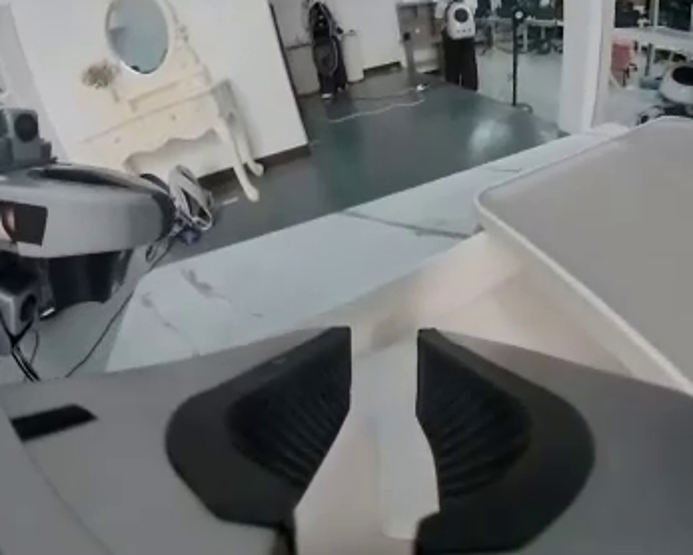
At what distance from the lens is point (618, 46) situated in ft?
7.020

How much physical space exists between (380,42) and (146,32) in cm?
364.1

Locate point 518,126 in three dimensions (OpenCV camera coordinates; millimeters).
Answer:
(1316, -1093, 1855)

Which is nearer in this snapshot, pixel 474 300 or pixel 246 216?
pixel 474 300

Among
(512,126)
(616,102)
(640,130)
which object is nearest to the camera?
(640,130)

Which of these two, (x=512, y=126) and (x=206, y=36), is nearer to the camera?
(x=206, y=36)

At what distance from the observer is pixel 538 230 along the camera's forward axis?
0.138m

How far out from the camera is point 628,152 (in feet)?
0.504

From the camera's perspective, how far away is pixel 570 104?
139.0 centimetres

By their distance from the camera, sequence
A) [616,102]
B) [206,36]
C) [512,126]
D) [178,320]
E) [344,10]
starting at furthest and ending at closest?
[344,10] → [512,126] → [206,36] → [616,102] → [178,320]

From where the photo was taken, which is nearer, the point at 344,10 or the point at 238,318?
the point at 238,318

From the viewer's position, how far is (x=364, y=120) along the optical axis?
2625mm

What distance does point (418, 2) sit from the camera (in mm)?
3330

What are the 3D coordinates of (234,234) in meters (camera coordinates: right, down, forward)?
(-0.684, -0.238, 1.817)

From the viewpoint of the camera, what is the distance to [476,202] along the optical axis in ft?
0.513

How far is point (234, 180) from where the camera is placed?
7.538 ft

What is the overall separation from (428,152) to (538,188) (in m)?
2.004

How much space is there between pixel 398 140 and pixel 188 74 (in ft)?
5.319

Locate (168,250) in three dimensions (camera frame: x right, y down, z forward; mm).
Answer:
(-1135, -119, 1848)

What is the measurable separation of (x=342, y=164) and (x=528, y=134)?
1409 millimetres

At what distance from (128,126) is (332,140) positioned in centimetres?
158.7

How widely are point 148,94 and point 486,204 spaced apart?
2.364 m

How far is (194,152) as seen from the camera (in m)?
2.089
